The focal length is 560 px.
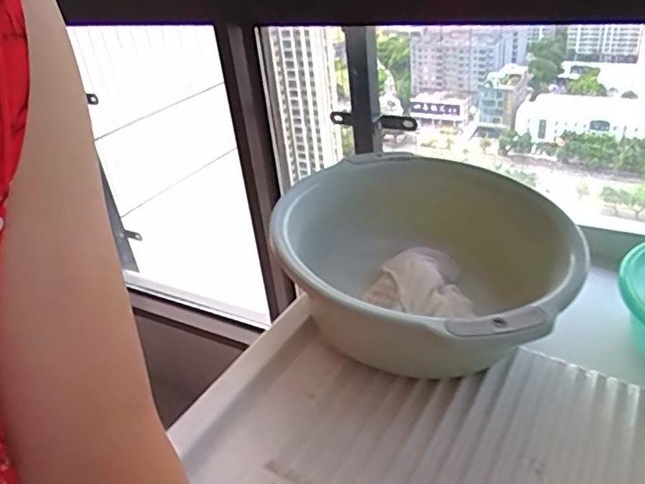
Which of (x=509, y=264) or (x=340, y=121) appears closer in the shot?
(x=509, y=264)

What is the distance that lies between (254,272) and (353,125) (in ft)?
1.504

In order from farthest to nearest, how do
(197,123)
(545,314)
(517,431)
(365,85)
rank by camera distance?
1. (197,123)
2. (365,85)
3. (517,431)
4. (545,314)

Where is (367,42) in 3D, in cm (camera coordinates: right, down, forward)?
(7.7, -34.4, 96.6)

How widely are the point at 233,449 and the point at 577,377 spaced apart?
34.8 cm

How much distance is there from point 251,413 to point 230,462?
0.174 ft

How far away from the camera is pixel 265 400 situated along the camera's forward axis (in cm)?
54.7

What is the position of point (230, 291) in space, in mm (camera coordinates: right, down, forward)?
(-220, 120, 1346)

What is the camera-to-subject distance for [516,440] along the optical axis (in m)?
0.510

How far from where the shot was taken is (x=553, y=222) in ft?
1.973

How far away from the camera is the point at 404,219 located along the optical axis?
0.757m

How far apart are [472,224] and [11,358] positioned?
1.837ft

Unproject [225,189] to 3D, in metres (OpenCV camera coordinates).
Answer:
(-0.234, -0.128, 1.360)

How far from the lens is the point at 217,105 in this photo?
131.6cm

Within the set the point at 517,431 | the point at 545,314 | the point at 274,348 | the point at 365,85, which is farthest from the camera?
the point at 365,85

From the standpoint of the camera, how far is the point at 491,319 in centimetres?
46.5

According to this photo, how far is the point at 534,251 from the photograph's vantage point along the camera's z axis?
24.47 inches

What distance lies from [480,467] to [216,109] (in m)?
1.054

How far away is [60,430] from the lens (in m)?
0.244

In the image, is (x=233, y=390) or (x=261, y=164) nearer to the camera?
(x=233, y=390)

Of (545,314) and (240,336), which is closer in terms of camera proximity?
(545,314)

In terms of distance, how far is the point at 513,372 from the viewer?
565 mm

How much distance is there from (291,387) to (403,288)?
15.5 cm
